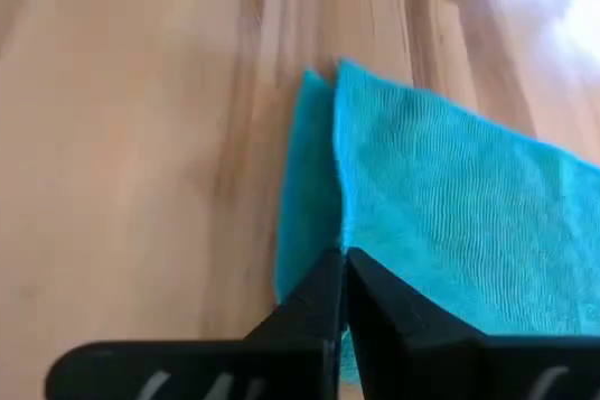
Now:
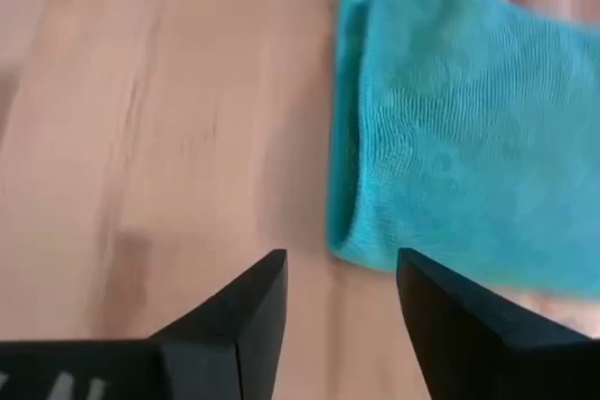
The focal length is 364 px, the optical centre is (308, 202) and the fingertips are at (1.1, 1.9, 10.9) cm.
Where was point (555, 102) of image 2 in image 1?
[509, 208]
